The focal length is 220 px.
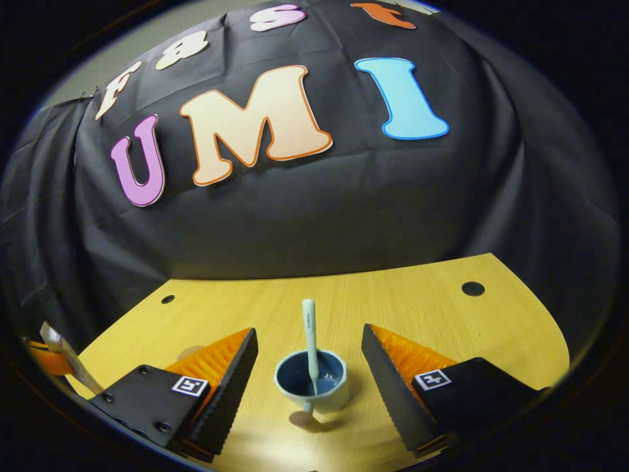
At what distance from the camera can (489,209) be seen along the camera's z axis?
16.81 inches

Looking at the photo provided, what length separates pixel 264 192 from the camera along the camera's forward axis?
1.571 ft

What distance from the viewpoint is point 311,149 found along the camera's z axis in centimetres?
43.1

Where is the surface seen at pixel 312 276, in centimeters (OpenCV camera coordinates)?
(-0.4, 12.9, 57.6)

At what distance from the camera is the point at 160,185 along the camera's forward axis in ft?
1.49

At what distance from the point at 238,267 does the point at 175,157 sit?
40.1 cm

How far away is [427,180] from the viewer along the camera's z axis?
1.378ft

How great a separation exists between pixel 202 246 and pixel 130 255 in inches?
15.44

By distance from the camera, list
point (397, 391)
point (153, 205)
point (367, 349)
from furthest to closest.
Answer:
point (153, 205), point (367, 349), point (397, 391)

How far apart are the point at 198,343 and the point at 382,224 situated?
524 mm

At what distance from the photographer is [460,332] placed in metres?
0.26

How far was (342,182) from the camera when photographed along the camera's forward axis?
1.478 feet

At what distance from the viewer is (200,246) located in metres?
0.55

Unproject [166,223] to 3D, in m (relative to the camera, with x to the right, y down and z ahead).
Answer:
(-0.443, -0.047, 0.520)

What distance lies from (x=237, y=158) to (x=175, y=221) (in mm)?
282

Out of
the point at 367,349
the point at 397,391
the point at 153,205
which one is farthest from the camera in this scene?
the point at 153,205

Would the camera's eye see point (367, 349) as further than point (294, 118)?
No

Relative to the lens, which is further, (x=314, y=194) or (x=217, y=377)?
(x=314, y=194)

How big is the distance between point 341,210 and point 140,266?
2.548 feet

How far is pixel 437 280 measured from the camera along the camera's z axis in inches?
16.69

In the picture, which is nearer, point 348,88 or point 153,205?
point 348,88

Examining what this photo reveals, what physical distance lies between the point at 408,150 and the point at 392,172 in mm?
72

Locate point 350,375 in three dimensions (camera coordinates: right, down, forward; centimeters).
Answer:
(5.5, 23.5, 24.6)
